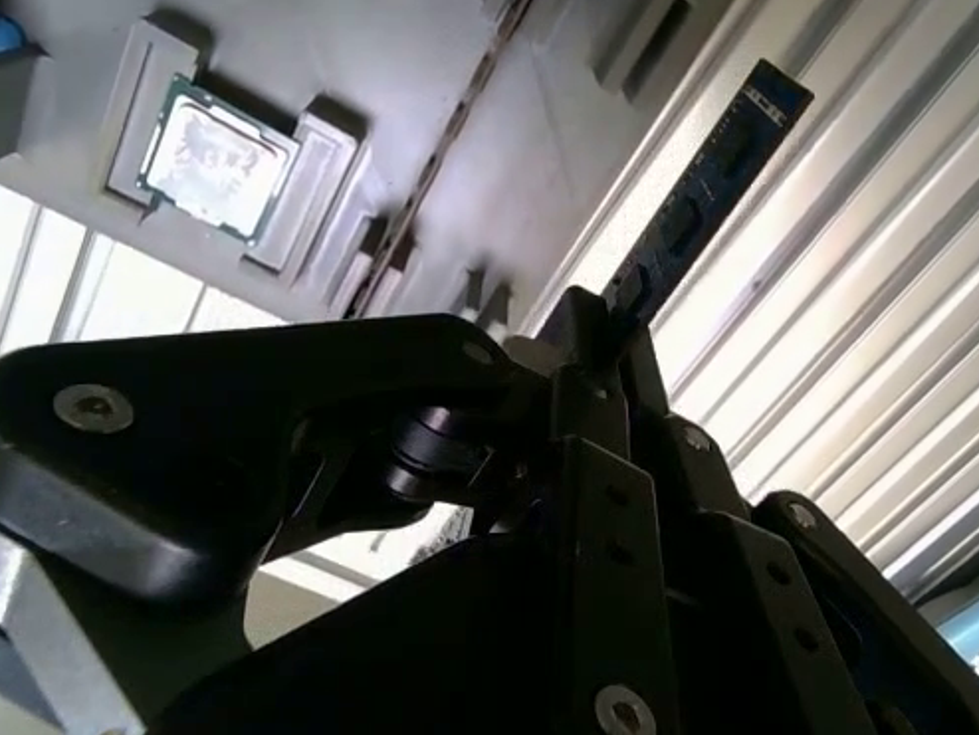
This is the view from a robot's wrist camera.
How long would the ram near <710, 197> be if I held it up to a ruler?

5.2 cm

